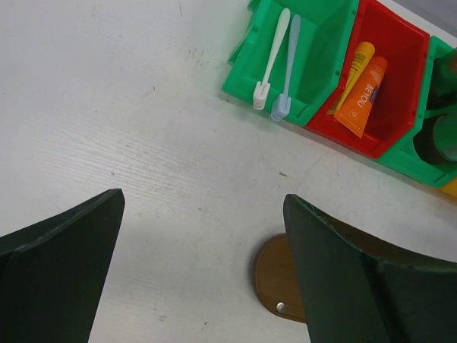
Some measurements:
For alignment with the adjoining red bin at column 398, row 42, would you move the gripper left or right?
In this image, the adjoining red bin at column 398, row 42 sits on the gripper's right.
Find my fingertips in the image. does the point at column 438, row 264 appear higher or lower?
In the image, the point at column 438, row 264 appears lower than the fingertips.
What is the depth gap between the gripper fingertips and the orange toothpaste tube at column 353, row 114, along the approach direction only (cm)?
The approach-axis offset between the TCP and the orange toothpaste tube at column 353, row 114 is 22 cm.
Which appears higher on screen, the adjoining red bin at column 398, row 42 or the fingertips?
The adjoining red bin at column 398, row 42 is higher in the 2D image.
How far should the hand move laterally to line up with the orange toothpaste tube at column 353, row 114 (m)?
I need to move sideways to line up with the orange toothpaste tube at column 353, row 114, and the move is 0.19 m to the right.
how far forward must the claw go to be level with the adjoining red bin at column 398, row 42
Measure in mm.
In the gripper's forward direction, the gap from the tips to the adjoining red bin at column 398, row 42 measures 320 mm.
